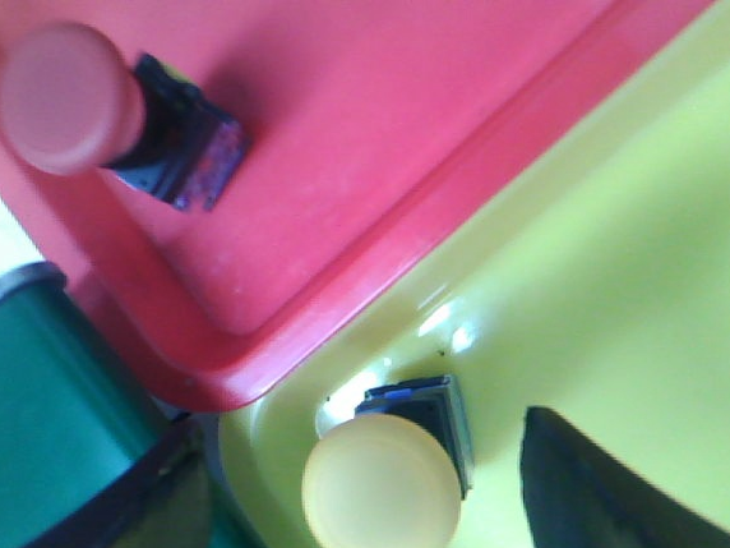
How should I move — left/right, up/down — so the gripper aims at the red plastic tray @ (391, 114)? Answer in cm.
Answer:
right 0.8 and up 5.2
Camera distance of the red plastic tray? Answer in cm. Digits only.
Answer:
22.0
